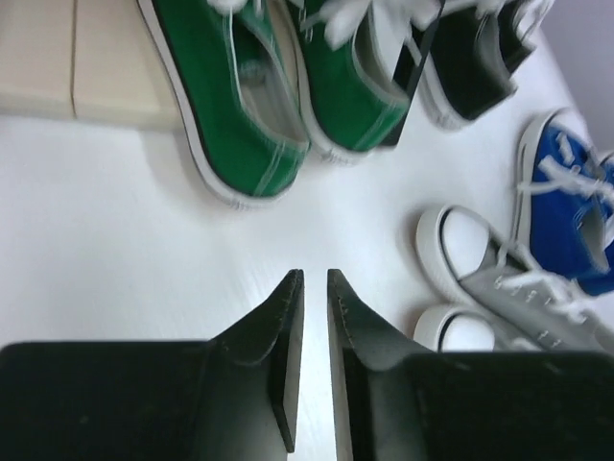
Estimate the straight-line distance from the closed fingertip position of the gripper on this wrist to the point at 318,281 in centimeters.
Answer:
15.5

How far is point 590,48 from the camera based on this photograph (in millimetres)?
577

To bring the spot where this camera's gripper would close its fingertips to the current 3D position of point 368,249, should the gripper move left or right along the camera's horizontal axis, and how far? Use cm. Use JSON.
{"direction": "right", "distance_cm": 4.9}

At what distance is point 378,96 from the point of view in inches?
9.54

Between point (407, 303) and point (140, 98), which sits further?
point (407, 303)

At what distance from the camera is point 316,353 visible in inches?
11.29

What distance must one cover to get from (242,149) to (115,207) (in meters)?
0.097

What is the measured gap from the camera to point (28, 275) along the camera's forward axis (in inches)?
8.54

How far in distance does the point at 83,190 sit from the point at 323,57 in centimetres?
18.4

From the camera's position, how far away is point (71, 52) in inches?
9.17

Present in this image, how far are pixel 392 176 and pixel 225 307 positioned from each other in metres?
0.204

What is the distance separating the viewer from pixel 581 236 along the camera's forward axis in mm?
379

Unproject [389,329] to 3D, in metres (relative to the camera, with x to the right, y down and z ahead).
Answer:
(0.018, 0.023, 0.087)

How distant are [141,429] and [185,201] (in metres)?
0.254

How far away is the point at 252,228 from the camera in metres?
0.288

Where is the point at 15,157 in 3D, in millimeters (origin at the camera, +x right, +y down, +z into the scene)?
(-182, -45, 228)

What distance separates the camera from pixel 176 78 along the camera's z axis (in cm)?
25.8

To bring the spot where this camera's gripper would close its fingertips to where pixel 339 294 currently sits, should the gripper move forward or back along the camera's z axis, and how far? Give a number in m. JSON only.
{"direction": "back", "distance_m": 0.036}

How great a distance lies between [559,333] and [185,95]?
14.80 inches

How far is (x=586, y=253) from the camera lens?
0.362m

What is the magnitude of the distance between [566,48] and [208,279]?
26.49 inches

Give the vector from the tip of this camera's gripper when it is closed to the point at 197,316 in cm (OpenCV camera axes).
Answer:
(-7.9, 3.9, 10.5)

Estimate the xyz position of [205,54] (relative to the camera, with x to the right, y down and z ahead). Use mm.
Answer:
(-66, -111, 233)

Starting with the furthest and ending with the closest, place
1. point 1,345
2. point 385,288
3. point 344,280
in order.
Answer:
point 385,288, point 1,345, point 344,280

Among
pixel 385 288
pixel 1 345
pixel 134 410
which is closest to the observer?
pixel 134 410

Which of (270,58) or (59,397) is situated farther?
(270,58)

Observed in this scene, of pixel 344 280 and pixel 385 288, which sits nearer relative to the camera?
pixel 344 280
